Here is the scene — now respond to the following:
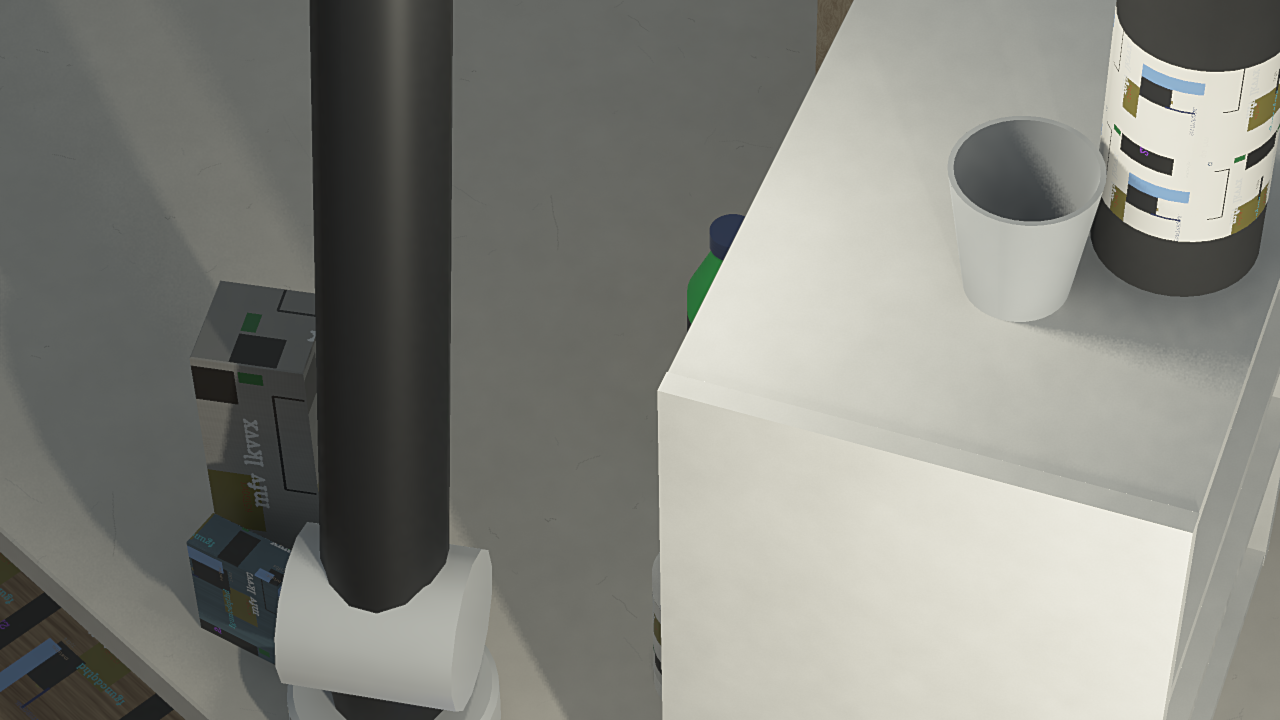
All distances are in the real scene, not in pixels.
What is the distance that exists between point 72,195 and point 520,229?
1.063 feet

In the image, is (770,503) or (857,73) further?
(857,73)

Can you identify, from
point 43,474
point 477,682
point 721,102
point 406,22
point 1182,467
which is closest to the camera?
point 1182,467

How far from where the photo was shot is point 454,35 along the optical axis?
8.419ft

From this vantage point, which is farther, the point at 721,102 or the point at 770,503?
the point at 721,102

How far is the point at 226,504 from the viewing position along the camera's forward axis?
2.158 metres

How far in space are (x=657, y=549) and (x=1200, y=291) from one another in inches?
22.31

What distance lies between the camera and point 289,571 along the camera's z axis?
2022 millimetres

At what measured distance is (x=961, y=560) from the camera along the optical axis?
5.657 ft

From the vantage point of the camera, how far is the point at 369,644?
6.598ft

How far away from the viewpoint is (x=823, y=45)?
2342 millimetres

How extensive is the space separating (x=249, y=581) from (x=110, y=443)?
22.9cm

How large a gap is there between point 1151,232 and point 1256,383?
0.701ft

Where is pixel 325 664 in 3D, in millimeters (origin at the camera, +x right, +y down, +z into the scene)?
(-185, 180, 2024)

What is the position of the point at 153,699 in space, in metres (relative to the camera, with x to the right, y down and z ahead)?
(-0.470, 0.328, 3.316)

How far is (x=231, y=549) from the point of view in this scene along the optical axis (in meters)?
2.115

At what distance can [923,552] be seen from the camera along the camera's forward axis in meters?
1.731
